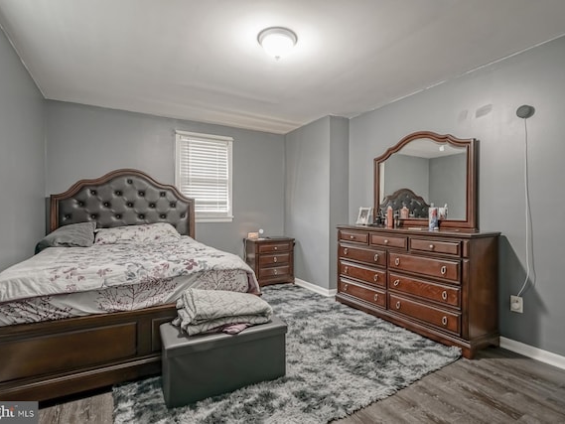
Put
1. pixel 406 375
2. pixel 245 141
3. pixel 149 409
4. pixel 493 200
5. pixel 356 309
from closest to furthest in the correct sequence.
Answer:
1. pixel 149 409
2. pixel 406 375
3. pixel 493 200
4. pixel 356 309
5. pixel 245 141

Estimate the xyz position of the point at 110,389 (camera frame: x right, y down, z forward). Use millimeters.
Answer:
(-1023, 1060, 1871)

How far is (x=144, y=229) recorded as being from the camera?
11.9 ft

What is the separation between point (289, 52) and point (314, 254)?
262 cm

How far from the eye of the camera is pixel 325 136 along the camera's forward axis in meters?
4.05

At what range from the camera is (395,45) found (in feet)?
7.45

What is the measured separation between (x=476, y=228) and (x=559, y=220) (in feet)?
1.85

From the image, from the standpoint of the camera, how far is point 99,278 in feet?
6.04

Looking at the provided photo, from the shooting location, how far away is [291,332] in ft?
8.95

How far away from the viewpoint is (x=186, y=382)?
1.68m

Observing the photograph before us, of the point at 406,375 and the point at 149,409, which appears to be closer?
the point at 149,409

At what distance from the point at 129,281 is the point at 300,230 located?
9.47ft

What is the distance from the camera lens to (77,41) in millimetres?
2296

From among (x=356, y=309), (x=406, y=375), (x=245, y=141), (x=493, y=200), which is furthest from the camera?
(x=245, y=141)

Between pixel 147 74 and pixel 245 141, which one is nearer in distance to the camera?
pixel 147 74

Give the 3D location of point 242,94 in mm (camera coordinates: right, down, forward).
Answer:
(-418, -1242, 3304)

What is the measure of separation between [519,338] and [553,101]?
1763 millimetres

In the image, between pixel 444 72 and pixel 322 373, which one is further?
pixel 444 72

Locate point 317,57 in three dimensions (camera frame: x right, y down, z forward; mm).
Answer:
(278, -1228, 2463)

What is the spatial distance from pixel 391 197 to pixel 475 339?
160 cm

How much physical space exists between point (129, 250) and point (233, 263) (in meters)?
1.10

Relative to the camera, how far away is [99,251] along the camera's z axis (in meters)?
2.68

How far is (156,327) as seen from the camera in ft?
6.51
